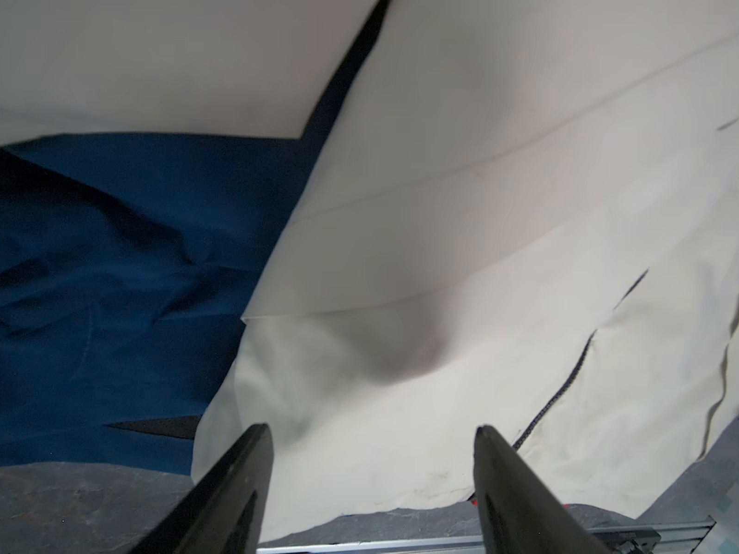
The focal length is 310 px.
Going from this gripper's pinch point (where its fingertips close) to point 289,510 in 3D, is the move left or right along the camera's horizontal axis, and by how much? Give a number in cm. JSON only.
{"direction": "left", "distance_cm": 3.7}

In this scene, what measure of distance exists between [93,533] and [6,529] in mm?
44

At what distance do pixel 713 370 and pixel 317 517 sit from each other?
1.091ft

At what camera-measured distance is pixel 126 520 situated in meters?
0.210

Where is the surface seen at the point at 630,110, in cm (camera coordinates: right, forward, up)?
(6.2, 7.2, 3.7)

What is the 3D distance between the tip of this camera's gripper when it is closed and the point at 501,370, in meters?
0.063

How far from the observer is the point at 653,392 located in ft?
0.803

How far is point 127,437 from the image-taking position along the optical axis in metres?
0.186

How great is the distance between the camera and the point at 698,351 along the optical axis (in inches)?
9.46

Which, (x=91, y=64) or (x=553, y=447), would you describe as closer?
(x=91, y=64)

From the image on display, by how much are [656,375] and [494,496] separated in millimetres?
243

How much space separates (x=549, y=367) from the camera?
15.3cm

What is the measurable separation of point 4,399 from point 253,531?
0.316ft

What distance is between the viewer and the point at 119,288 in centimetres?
12.9

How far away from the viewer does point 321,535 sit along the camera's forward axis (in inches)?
10.99

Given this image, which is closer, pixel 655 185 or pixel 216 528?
pixel 216 528

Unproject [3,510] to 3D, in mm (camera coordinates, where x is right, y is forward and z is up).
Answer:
(-213, 183, -126)

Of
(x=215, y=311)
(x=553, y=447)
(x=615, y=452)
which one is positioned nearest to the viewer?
(x=215, y=311)

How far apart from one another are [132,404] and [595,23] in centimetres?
23.1

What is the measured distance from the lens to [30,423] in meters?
0.143

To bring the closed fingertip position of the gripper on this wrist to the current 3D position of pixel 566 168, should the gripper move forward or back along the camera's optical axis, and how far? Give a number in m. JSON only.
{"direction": "back", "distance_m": 0.021}

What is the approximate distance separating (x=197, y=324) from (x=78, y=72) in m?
0.121

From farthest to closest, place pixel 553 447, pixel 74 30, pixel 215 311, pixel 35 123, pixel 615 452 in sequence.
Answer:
pixel 615 452
pixel 553 447
pixel 215 311
pixel 35 123
pixel 74 30

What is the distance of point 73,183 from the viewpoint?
110 mm

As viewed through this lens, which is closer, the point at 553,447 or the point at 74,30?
the point at 74,30

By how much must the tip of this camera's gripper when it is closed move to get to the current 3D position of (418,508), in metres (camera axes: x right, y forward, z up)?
(0.033, 0.118, -0.099)

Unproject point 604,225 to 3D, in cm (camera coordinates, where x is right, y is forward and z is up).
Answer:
(7.0, 9.2, 1.4)
